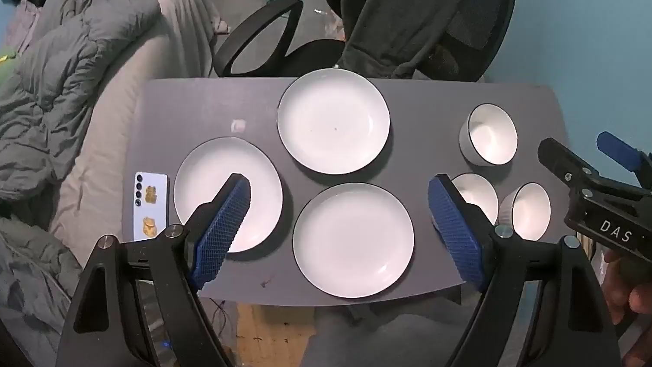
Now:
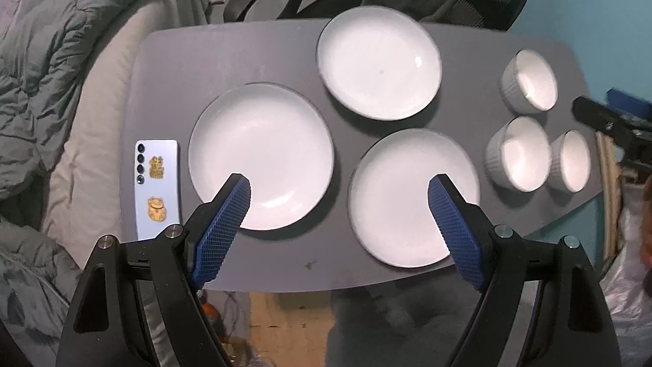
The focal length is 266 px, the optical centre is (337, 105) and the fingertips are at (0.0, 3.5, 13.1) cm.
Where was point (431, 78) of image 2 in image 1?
[379, 135]
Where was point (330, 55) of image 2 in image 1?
[289, 114]
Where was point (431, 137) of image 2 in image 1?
[373, 190]
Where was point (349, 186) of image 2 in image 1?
[295, 226]
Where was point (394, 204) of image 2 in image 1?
[336, 244]
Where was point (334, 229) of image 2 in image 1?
[283, 258]
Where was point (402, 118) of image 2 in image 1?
[346, 172]
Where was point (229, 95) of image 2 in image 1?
[207, 145]
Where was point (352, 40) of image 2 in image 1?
[311, 100]
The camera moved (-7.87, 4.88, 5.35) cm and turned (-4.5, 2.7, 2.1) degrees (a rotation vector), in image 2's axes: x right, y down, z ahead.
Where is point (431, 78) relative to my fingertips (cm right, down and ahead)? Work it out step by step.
In image 1: (379, 135)
Lens distortion: small
With the camera's turn undone = (379, 135) rotated by (4.5, -2.7, -2.1) degrees = (367, 113)
Shift in x = 367 - 431 = -64 px
Pixels from centre = 367 - 337 = 30 px
Depth = (focal length · move right - pixels from centre · move ahead) / shift = (266 · (-7.87) - 30 · 5.35) / (-64) = (-2093.42 - 160.5) / (-64) = -2253.92 / (-64) = 35.2 cm
Right of the camera ≈ 13.0 cm
Down from the camera ≈ -3.7 cm
Offset = (right, down, depth) - fingertips = (13.0, -3.7, 35.2) - (0.0, 3.5, 13.1) = (13.0, -7.2, 22.1) cm
Between the fingers? no
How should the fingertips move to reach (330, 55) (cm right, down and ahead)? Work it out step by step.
In image 1: (289, 114)
Lens distortion: small
With the camera's turn undone = (289, 114) rotated by (4.5, -2.7, -2.1) degrees = (276, 95)
Shift in x = 276 - 330 = -54 px
Pixels from centre = 276 - 337 = -61 px
Depth = (focal length · move right - pixels from centre · move ahead) / shift = (266 · (-7.87) - (-61) · 5.35) / (-54) = (-2093.42 - (-326.35)) / (-54) = -1767.07 / (-54) = 32.7 cm
Right of the camera ≈ -1.0 cm
Down from the camera ≈ -6.2 cm
Offset = (right, down, depth) - fingertips = (-1.0, -6.2, 32.7) - (0.0, 3.5, 13.1) = (-1.0, -9.7, 19.6) cm
Between the fingers? no
